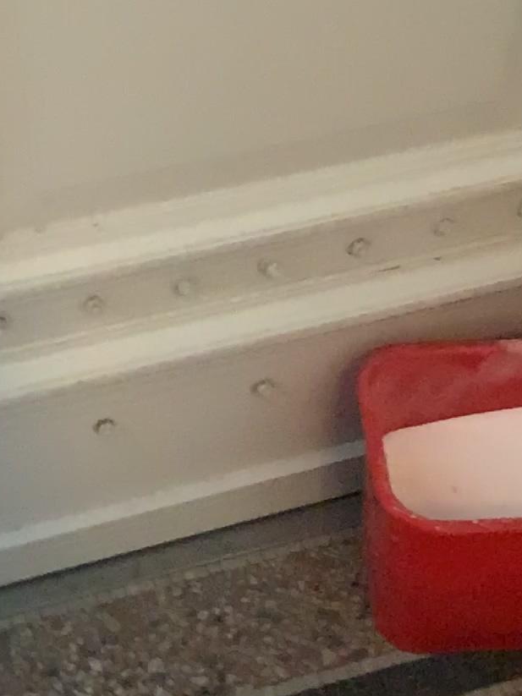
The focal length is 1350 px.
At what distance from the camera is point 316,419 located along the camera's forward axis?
149cm

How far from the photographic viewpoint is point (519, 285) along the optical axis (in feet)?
4.72

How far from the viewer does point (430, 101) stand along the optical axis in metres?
1.23

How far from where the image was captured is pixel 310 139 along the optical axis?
122 centimetres

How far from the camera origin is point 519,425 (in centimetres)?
144

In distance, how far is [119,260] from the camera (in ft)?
3.96

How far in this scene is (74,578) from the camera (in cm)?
148

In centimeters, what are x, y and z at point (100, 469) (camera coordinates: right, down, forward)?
(-17, 13, 142)

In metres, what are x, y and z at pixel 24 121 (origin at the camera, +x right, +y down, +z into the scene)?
(-0.19, -0.18, 1.09)

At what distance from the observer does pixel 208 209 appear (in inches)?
48.0

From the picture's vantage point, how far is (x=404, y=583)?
1.35 metres
